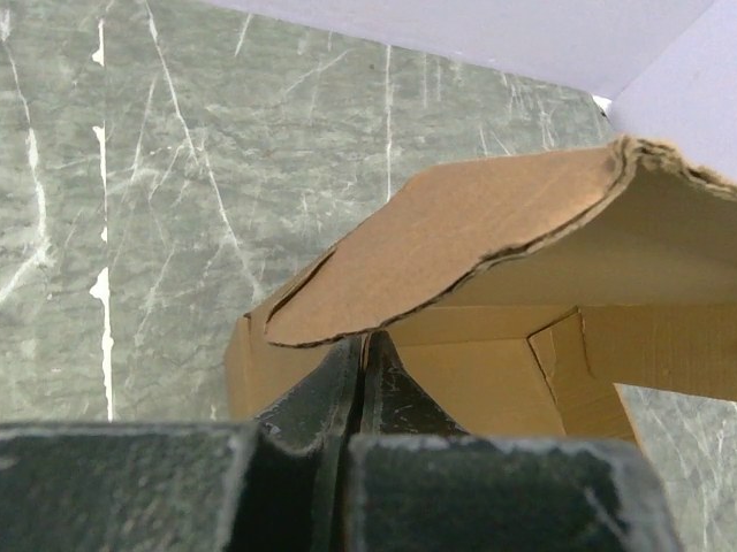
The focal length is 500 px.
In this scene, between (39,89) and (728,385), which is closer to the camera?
(728,385)

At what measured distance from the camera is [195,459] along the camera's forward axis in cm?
3.3

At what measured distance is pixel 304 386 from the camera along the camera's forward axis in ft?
0.32

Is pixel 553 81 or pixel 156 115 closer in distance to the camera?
pixel 156 115

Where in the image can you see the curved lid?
(457,247)

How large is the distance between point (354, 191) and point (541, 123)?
0.999 feet

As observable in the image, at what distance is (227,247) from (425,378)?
0.17 meters

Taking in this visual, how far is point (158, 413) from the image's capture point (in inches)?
11.25

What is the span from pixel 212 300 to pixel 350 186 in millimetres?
158

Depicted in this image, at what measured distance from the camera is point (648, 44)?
2.084ft

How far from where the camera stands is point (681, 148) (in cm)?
63.2

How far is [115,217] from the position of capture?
0.33m

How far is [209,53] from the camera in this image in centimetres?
43.0

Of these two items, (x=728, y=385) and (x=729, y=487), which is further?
(x=729, y=487)

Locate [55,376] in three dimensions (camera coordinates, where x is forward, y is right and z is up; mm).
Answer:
(275, -169, -55)

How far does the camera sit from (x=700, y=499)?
0.42 m

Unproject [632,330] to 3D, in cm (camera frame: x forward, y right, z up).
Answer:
(31.8, 17.4, -3.6)

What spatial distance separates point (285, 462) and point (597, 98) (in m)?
0.80
